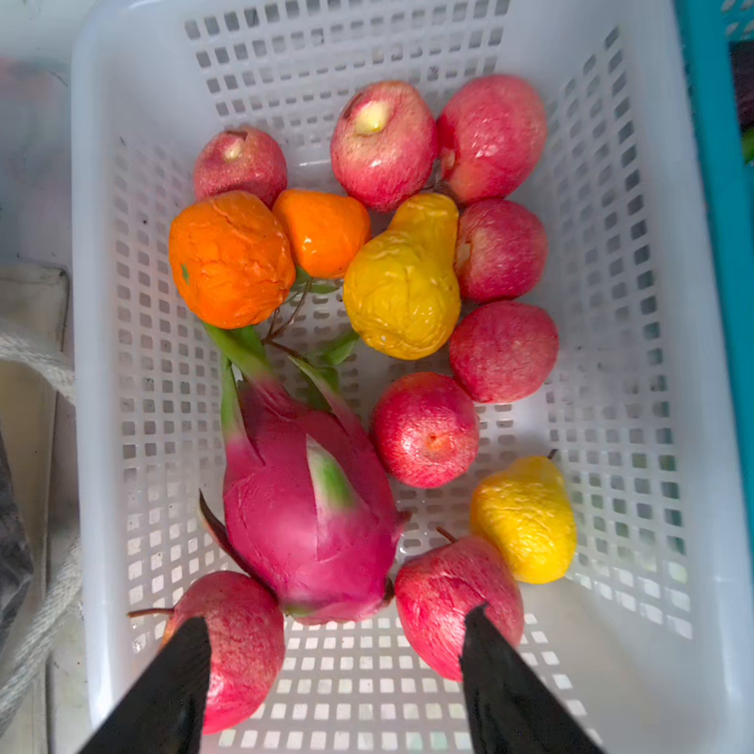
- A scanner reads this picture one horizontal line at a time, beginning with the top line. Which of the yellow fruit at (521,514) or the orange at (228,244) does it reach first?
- the orange
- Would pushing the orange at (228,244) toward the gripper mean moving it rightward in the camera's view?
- yes
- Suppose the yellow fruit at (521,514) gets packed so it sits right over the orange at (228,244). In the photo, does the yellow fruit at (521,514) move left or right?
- left
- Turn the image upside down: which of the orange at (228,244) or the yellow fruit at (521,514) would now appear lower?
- the orange
